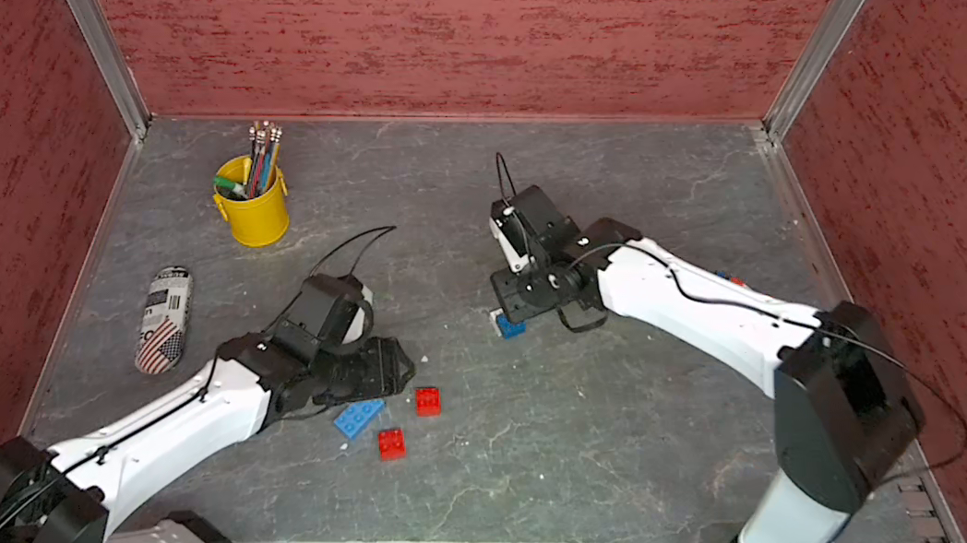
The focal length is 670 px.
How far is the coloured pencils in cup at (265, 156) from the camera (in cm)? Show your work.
Real span ≈ 10.9 cm
Endpoints: (265, 120), (265, 191)
Span in pixels = 191 − 120 = 71 px
Distance = focal length × real span ÷ span in pixels = 670 × 10.9 ÷ 71 = 102.9 cm
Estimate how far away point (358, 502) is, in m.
0.821
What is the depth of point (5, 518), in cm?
46.4
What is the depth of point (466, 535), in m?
0.799
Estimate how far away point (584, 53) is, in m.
1.146
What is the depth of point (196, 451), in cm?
53.4
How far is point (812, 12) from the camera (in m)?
1.087
